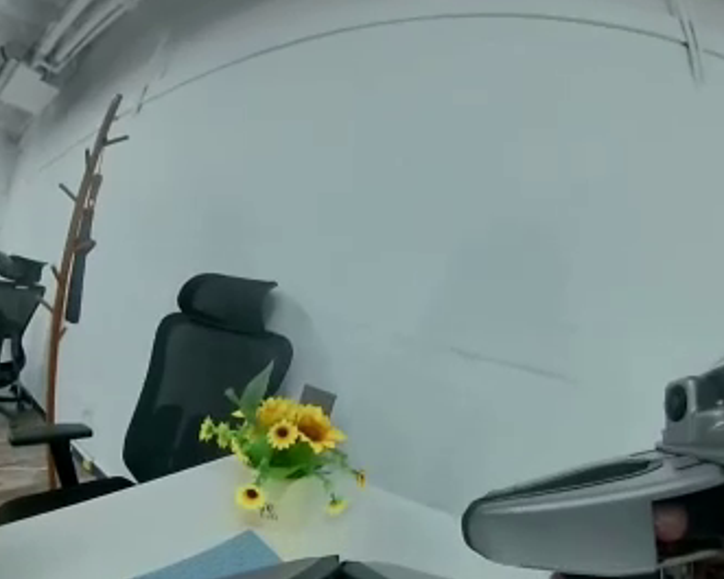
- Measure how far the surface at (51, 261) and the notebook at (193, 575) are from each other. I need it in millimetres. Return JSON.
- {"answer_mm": 2768}
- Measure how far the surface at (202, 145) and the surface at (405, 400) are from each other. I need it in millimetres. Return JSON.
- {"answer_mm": 1295}
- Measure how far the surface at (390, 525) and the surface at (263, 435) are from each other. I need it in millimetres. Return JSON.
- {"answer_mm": 259}
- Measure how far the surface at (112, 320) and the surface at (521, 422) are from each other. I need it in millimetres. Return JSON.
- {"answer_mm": 1736}
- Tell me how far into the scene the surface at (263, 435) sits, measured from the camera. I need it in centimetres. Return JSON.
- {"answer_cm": 35.2}
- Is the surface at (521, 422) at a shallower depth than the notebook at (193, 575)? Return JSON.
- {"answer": false}
